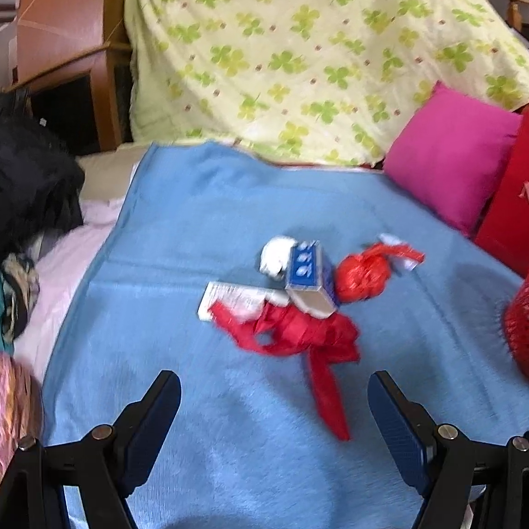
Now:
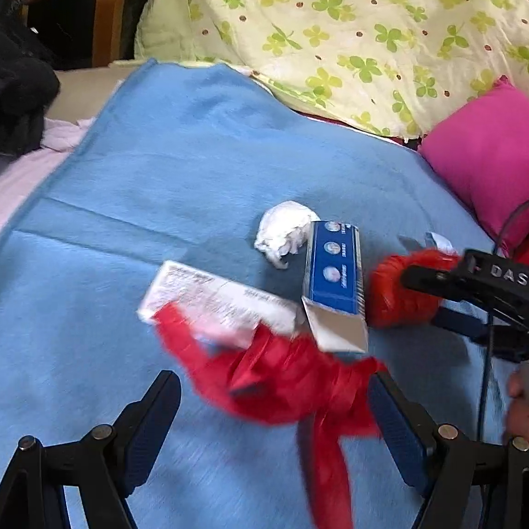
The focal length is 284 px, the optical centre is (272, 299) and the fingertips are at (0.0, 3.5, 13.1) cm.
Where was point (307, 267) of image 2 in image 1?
[287, 272]
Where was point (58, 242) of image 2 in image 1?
[128, 285]
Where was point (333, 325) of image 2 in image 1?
[308, 298]
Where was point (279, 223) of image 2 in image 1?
[273, 253]
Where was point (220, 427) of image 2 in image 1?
[253, 363]
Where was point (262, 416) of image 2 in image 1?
[277, 353]
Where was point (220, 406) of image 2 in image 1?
[252, 352]
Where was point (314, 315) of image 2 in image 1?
[296, 295]
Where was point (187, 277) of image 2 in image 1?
[223, 288]
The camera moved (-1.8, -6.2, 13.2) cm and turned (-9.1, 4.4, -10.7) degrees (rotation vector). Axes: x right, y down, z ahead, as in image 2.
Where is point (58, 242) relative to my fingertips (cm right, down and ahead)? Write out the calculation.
Match in image 1: (128, 285)
Lens distortion: too large to triangulate
Estimated depth: about 20.0 cm
Right of the camera: about -19.4 cm
Down from the camera: about -5.2 cm
From the fingertips = (right, down, depth) - fingertips = (-19.4, -5.2, 20.0) - (0.0, 3.5, 13.1) = (-19.4, -8.7, 6.9) cm
Is that point where the fingertips would close? no
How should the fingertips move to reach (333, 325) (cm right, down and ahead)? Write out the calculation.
Match in image 1: (308, 298)
Lens distortion: small
With the camera's turn undone = (308, 298) rotated by (9.1, -4.4, 10.7) degrees = (290, 258)
Disparity in y = 258 - 325 = -67 px
Pixels from centre = 258 - 299 = -41 px
Depth = (focal length * move down - pixels from centre * move ahead) / disparity = (284 * (-6.2) - (-41) * 13.2) / (-67) = (-1760.8 - (-541.2)) / (-67) = -1219.6 / (-67) = 18.2 cm
Right of the camera = (x - centre x) * depth / focal length = (333 - 272) * 18.2 / 284 = 3.9 cm
Down from the camera = (y - centre y) * depth / focal length = (325 - 299) * 18.2 / 284 = 1.7 cm
From the fingertips = (right, down, depth) - fingertips = (3.9, 1.7, 18.2) - (0.0, 3.5, 13.1) = (3.9, -1.8, 5.1) cm
Is that point where the fingertips would close? no
